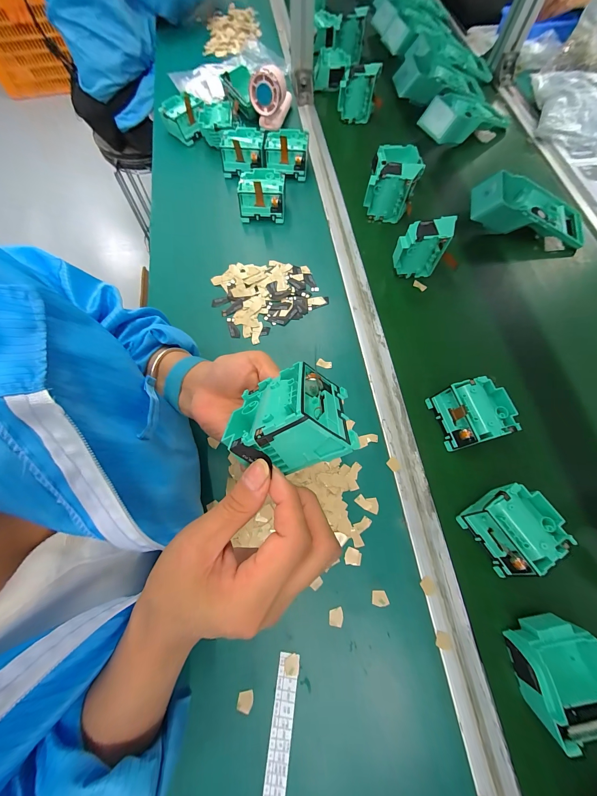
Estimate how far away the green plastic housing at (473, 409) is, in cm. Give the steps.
Opposite edges: (436, 419), (509, 397)
Real size ≈ 9.6 cm
Size in pixels = √((509 − 436)² + (419 − 397)²) = 76 px
Focal length ≈ 290 px
Depth = focal length × real size ÷ size in pixels = 290 × 9.6 ÷ 76 = 36.6 cm
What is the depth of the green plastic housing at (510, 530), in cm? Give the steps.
Opposite edges: (488, 492), (549, 571)
Real size ≈ 10.9 cm
Size in pixels = √((549 − 488)² + (571 − 492)²) = 100 px
Depth = focal length × real size ÷ size in pixels = 290 × 10.9 ÷ 100 = 31.6 cm
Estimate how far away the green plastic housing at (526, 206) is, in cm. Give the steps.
Opposite edges: (470, 195), (581, 220)
Real size ≈ 18.7 cm
Size in pixels = √((581 − 470)² + (220 − 195)²) = 114 px
Depth = focal length × real size ÷ size in pixels = 290 × 18.7 ÷ 114 = 47.6 cm
